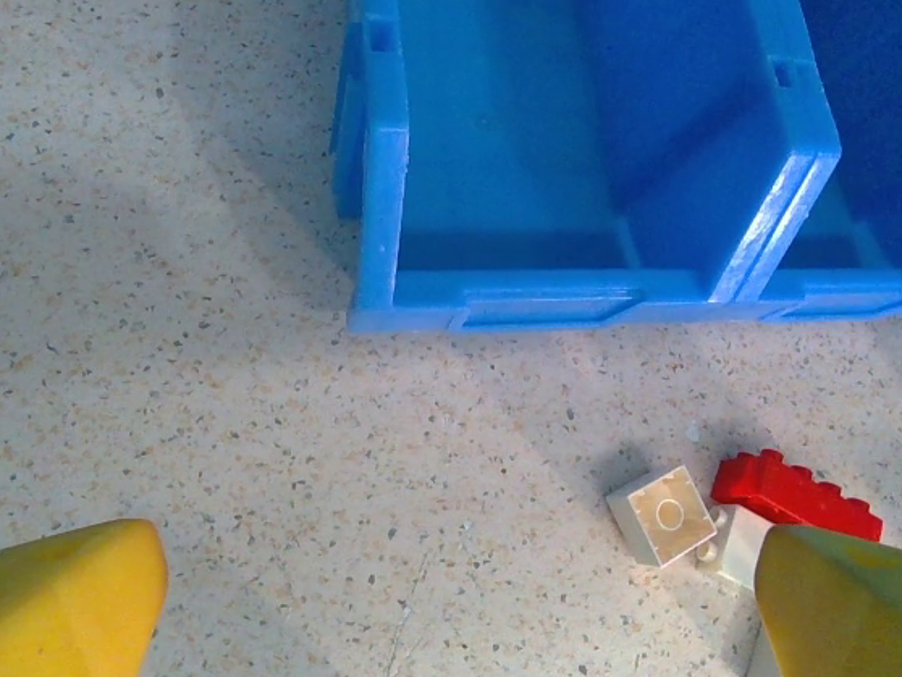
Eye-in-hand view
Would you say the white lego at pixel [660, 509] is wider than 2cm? Yes.
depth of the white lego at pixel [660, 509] I'd estimate 26.2cm.
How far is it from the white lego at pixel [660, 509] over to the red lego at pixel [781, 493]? Roughly 5.4cm in a straight line.
